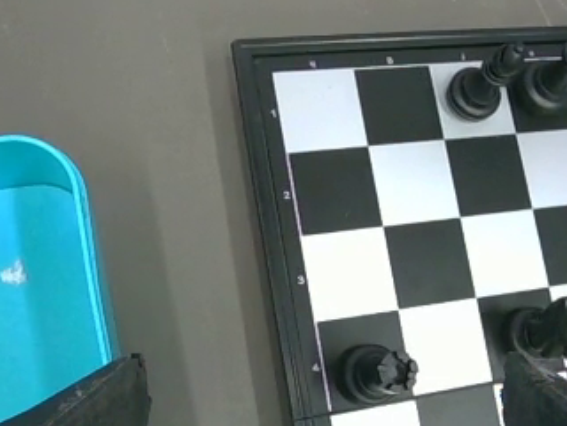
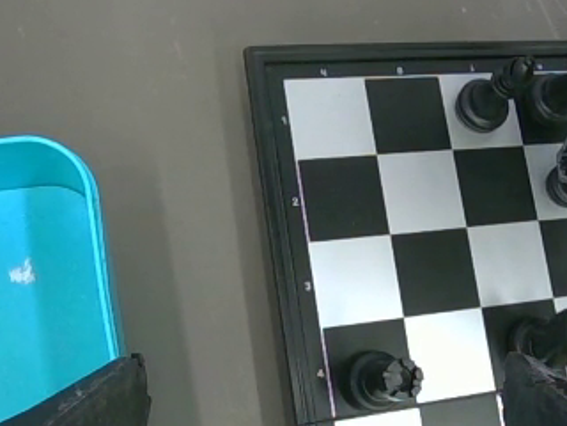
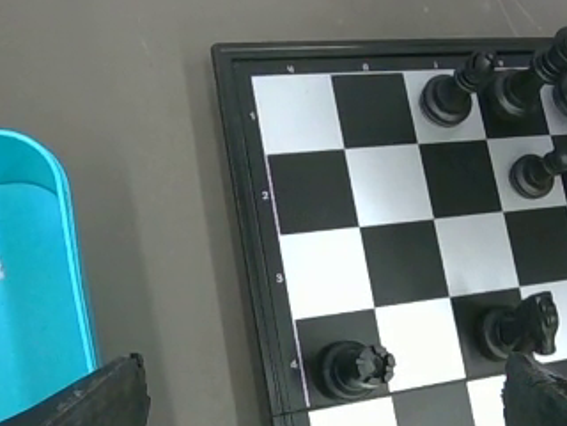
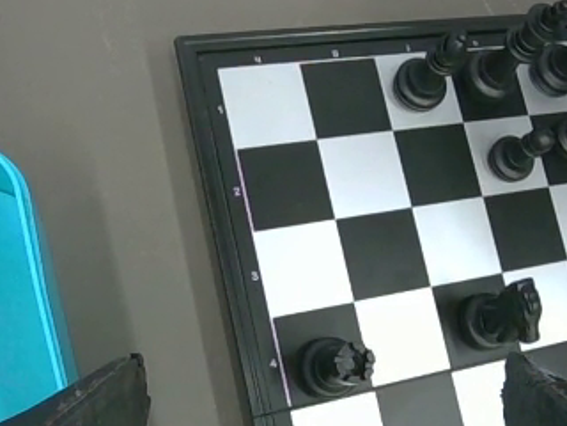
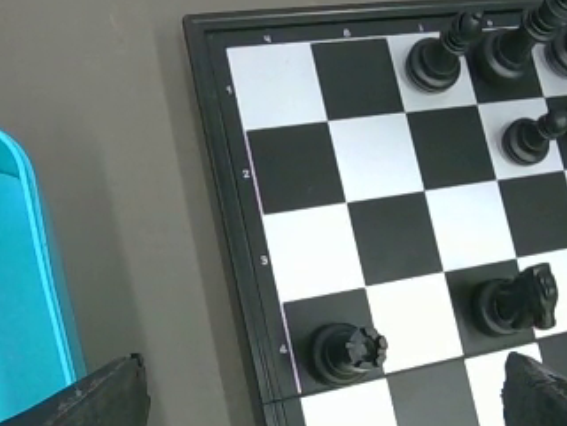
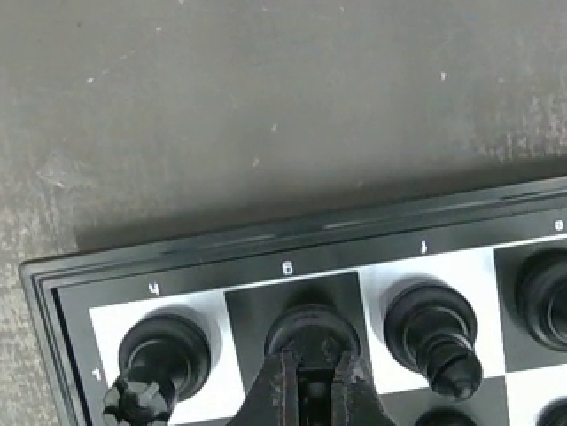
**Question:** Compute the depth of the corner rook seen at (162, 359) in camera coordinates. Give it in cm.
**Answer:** Approx. 16.6 centimeters

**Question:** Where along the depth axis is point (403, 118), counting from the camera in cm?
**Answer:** Approx. 19.4 centimeters

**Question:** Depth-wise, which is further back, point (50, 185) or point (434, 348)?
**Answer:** Point (50, 185)

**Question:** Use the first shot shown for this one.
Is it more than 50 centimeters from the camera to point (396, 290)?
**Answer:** No

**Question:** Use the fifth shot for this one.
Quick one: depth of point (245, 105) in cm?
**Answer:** Approx. 28.7 centimeters

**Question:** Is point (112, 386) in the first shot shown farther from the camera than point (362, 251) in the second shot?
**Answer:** No

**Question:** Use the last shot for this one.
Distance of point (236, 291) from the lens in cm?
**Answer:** Approx. 18.1 centimeters

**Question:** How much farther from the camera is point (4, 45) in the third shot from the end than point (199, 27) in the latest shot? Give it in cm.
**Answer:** 11.0 centimeters

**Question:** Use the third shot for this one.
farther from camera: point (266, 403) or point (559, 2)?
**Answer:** Point (559, 2)

